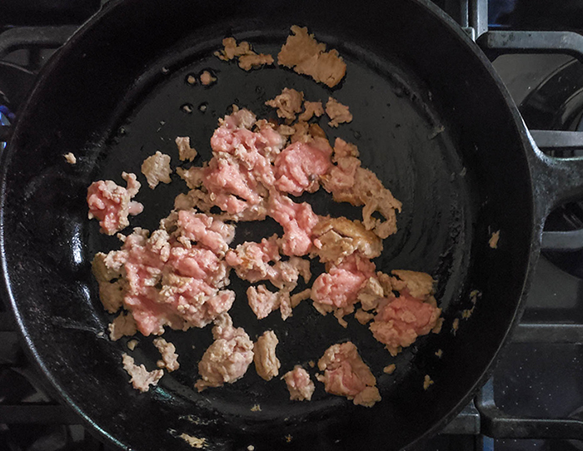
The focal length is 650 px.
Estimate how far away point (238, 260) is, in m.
0.382
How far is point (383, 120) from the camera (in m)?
0.395
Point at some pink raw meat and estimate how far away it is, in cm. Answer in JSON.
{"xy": [403, 321], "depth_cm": 38.1}
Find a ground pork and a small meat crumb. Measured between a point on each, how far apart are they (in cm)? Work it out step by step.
Ground pork: pixel (168, 282), depth ≈ 38.4 cm
Small meat crumb: pixel (311, 57), depth ≈ 39.3 cm
Gap across the image ≈ 16.0 cm
Depth gap = 39.3 − 38.4 = 0.9 cm
Total distance = √(gap across the image² + depth gap²) = √(16.0² + 0.9²) = 16.0 cm
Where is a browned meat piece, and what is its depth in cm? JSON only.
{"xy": [361, 190], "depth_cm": 38.4}
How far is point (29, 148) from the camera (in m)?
0.363
